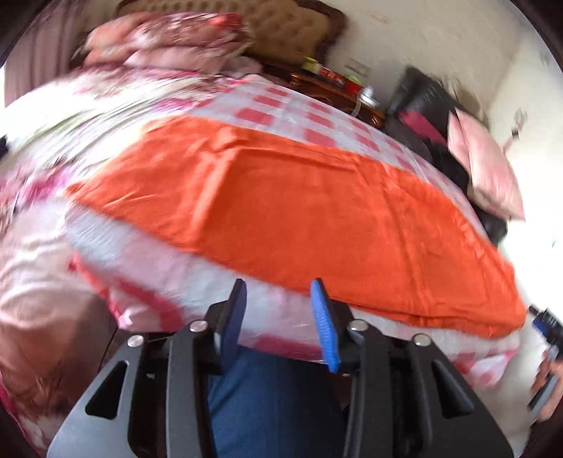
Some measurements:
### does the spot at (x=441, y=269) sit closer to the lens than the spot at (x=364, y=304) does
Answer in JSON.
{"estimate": false}

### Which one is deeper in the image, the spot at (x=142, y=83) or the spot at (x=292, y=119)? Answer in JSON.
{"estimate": "spot at (x=142, y=83)"}

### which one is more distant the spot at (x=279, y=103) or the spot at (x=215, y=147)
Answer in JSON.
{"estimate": "spot at (x=279, y=103)"}

